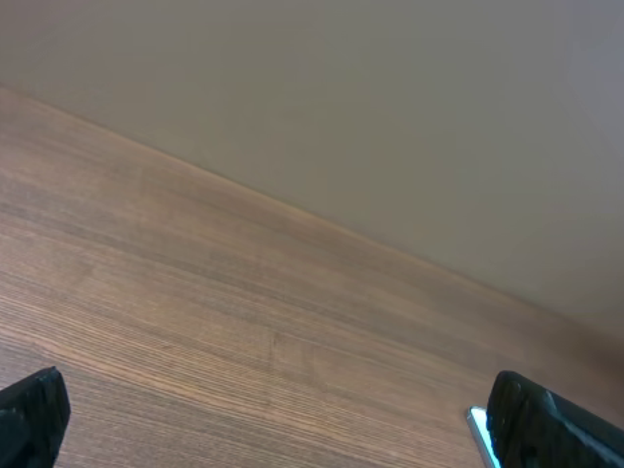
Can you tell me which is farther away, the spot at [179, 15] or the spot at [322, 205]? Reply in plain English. Comparing the spot at [179, 15] with the spot at [322, 205], the object at greater depth is the spot at [322, 205].
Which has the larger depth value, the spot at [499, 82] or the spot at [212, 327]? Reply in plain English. Measured from the camera, the farther of the spot at [499, 82] and the spot at [212, 327] is the spot at [499, 82].
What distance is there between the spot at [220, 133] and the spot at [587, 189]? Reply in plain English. The spot at [220, 133] and the spot at [587, 189] are 52.6 cm apart.
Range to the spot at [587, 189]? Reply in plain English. In camera coordinates, the spot at [587, 189] has a depth of 64.6 cm.
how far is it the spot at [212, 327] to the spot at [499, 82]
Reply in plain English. From the spot at [212, 327] to the spot at [499, 82] it is 47.0 cm.
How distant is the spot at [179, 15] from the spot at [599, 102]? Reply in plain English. The straight-line distance between the spot at [599, 102] and the spot at [179, 15] is 54.4 cm.
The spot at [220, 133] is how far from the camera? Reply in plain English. Measured from the camera, the spot at [220, 133] is 58.1 cm away.
